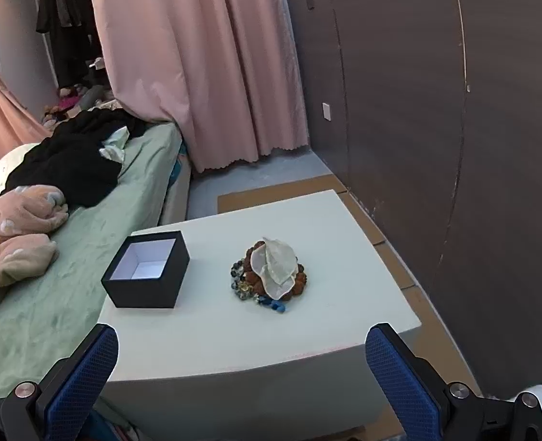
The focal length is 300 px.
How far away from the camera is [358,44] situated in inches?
37.63

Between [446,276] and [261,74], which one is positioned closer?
[446,276]

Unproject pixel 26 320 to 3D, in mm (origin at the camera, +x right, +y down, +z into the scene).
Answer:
(-455, 182, 391)

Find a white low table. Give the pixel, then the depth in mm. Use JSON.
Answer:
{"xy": [284, 334], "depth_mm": 340}

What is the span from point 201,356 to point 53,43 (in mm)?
2511

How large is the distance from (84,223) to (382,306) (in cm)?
74.0

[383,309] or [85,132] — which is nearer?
[383,309]

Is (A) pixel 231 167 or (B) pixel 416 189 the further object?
(A) pixel 231 167

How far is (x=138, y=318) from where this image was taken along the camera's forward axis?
1.274ft

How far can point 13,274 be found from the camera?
43.7 cm

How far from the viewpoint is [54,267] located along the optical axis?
525 millimetres

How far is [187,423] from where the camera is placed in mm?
375

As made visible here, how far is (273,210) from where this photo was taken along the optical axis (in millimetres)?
592

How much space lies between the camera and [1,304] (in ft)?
1.397

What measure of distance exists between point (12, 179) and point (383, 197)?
5.391 ft

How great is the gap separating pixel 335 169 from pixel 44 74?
103.36 inches

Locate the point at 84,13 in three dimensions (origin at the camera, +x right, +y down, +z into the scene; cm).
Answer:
(-139.8, -169.8, 156.9)

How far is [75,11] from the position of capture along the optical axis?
4.854 ft
